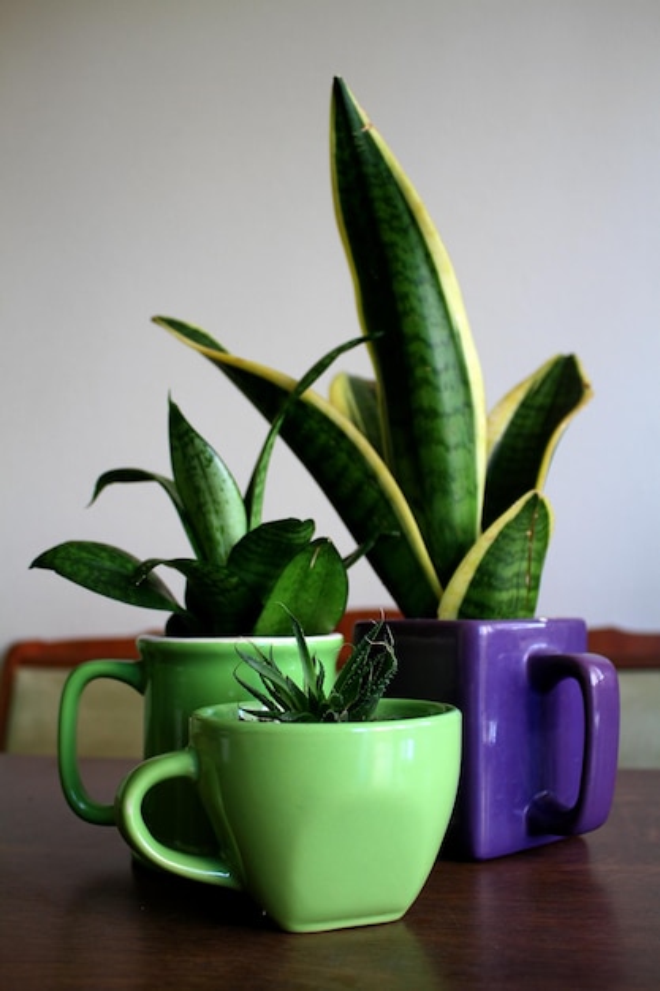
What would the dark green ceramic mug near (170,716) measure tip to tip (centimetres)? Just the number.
12.4
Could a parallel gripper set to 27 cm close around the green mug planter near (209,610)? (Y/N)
Y
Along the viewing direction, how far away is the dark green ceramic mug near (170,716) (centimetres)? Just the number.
63.9
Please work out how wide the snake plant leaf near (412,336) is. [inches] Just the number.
1.7
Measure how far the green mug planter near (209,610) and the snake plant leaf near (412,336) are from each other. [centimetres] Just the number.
15.4
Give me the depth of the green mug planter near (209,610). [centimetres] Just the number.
64.9
